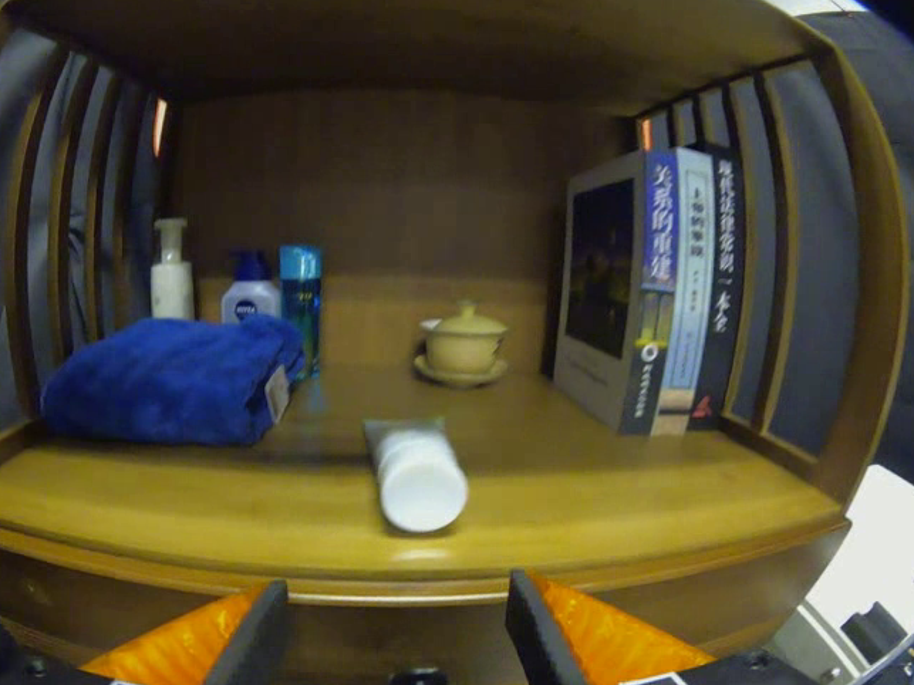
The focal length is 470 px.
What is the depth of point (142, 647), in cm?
8.9
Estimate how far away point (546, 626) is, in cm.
10.6
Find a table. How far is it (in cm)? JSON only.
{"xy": [587, 513], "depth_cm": 21.8}
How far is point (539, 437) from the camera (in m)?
0.322
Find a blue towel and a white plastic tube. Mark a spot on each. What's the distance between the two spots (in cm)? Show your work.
Blue towel: pixel (171, 380), depth ≈ 26.9 cm
White plastic tube: pixel (418, 473), depth ≈ 19.1 cm
Offset across the image ≈ 16.0 cm
Depth offset = 26.9 − 19.1 = 7.8 cm
Distance = √(offset across the image² + depth offset²) = √(16.0² + 7.8²) = 17.8 cm
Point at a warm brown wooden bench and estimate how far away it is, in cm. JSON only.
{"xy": [162, 513], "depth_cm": 20.6}
